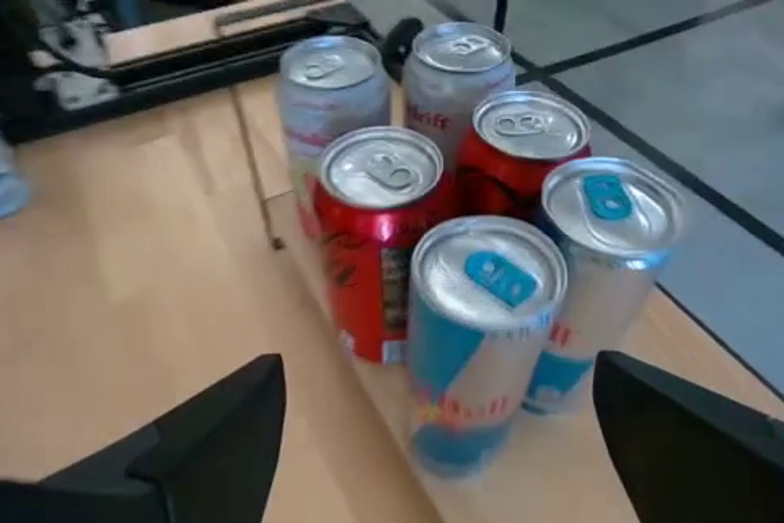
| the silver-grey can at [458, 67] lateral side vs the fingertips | Right. |
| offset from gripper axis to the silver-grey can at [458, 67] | Right: 2.9cm; up: 7.0cm. |
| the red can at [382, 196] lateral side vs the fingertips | Left. |
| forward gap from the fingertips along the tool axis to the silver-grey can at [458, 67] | 21.5cm. |
